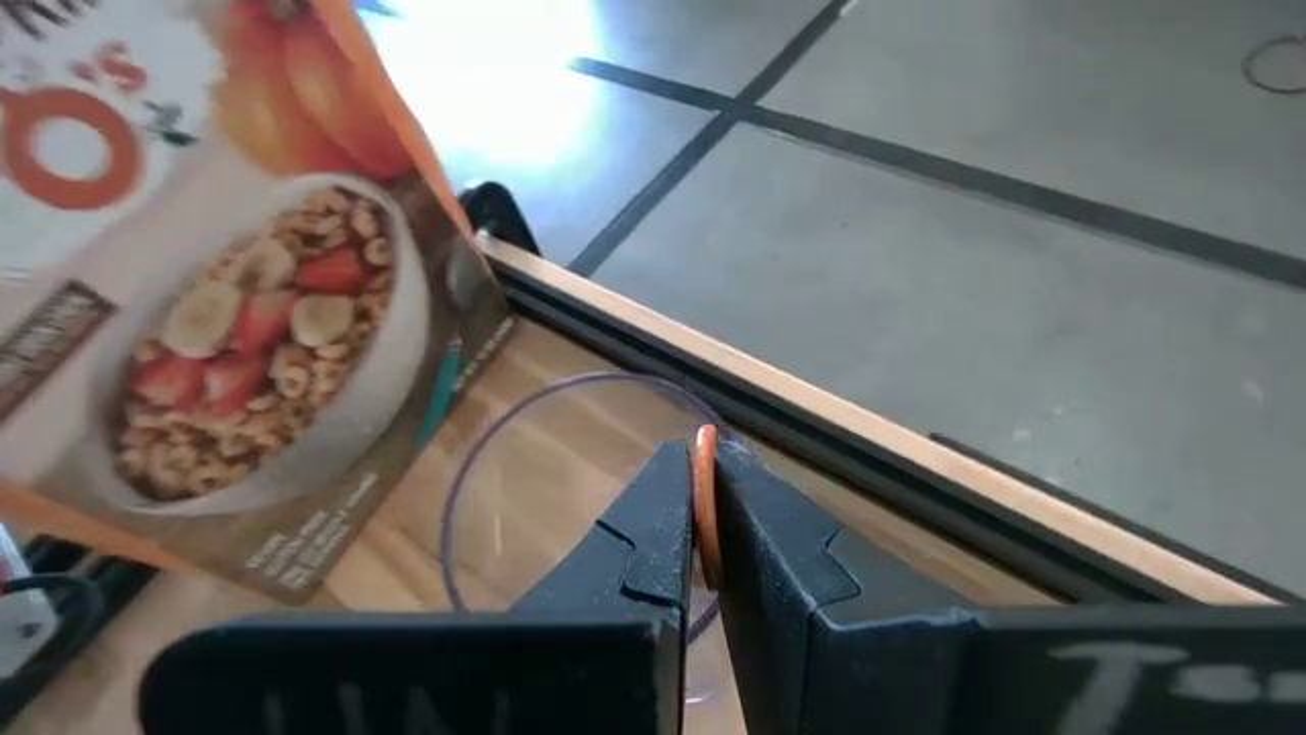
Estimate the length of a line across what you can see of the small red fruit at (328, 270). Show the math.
Physical size ≈ 3.0 cm
Endpoints: (298, 270), (366, 270)
Size in the image = 366 - 298 = 68 px
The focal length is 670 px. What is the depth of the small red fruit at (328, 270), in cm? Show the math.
Depth = focal length · physical size / size in the image = 670 · 3.0 / 68 = 29.6 cm
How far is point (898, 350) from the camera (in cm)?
132.2
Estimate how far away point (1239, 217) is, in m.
1.30
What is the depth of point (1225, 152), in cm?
139.4
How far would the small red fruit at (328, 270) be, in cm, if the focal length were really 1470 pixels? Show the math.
Depth = focal length · physical size / size in the image = 1470 · 3.0 / 68 = 64.9 cm
